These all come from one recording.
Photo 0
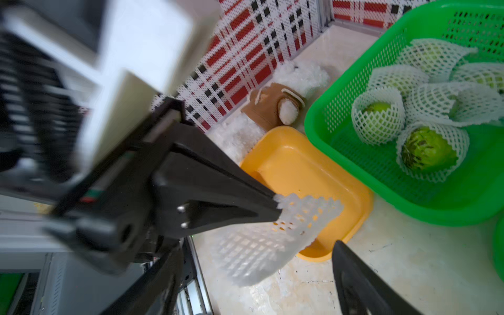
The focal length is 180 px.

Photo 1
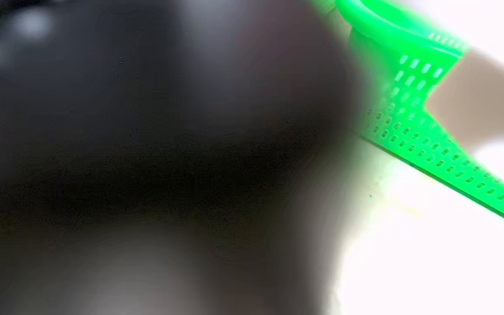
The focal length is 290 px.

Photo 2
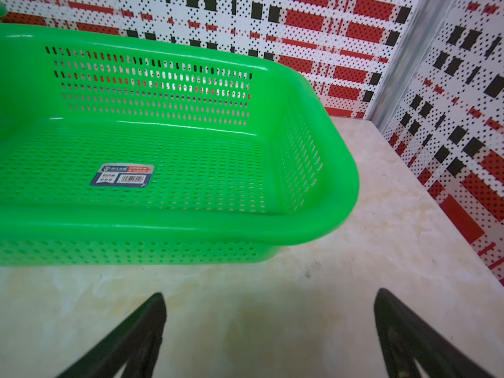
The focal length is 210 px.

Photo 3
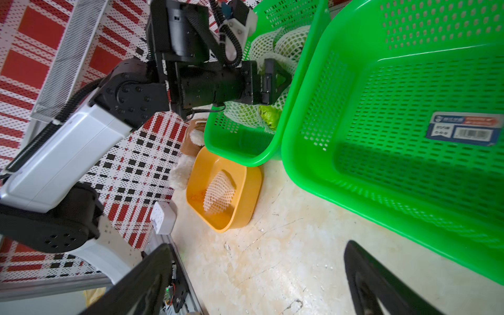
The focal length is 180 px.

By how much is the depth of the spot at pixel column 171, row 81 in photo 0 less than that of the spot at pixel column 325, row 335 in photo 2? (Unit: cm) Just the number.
9.7

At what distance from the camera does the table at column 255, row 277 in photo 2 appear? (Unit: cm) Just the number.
18.3

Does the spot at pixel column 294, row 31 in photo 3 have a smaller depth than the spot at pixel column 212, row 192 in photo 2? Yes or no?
No

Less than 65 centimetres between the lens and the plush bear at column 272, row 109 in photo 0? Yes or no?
Yes

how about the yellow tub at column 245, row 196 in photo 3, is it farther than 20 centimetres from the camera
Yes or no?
Yes

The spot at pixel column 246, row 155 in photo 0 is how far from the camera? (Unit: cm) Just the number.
40.1

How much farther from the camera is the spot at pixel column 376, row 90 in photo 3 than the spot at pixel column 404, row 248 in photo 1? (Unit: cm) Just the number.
5.8

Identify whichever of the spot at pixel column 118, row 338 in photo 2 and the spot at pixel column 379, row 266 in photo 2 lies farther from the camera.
spot at pixel column 379, row 266 in photo 2

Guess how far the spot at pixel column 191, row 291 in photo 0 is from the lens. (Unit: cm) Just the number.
38.0

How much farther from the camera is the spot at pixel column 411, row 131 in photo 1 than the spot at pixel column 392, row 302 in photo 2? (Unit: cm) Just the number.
17.3

